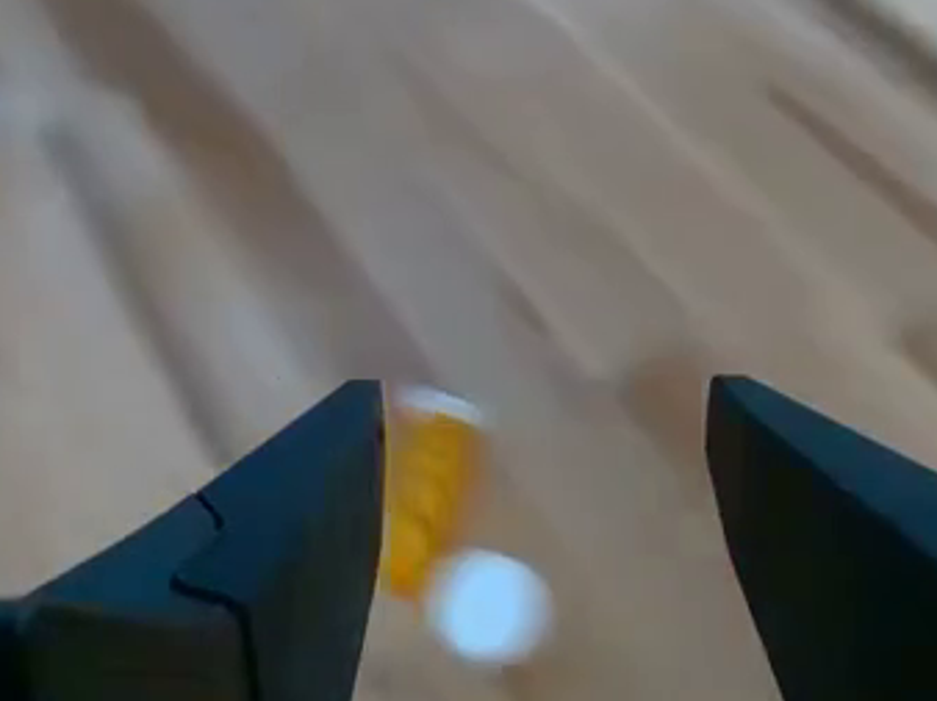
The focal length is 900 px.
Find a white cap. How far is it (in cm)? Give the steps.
Pixel: (492, 594)
Edge pixels: (471, 661), (506, 559)
Size in pixels = sqrt((506 - 471)**2 + (661 - 559)**2) = 108 px
Physical size ~ 2.7 cm
Depth = focal length * physical size / size in pixels = 900 * 2.7 / 108 = 22.5 cm
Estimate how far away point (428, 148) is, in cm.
38.6
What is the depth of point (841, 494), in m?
0.07
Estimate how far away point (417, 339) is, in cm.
34.1
